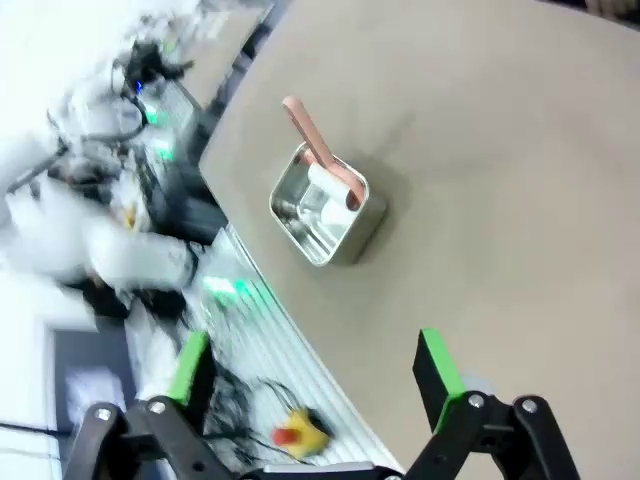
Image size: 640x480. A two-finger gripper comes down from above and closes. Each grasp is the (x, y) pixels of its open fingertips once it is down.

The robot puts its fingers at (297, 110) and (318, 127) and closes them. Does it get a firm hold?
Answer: No

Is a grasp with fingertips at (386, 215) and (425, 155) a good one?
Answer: No

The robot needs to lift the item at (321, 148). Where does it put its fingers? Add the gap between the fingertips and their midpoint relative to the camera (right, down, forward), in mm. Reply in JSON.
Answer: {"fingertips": [[275, 164], [313, 103]], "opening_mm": 90, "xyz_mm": [-33, -138, 433]}

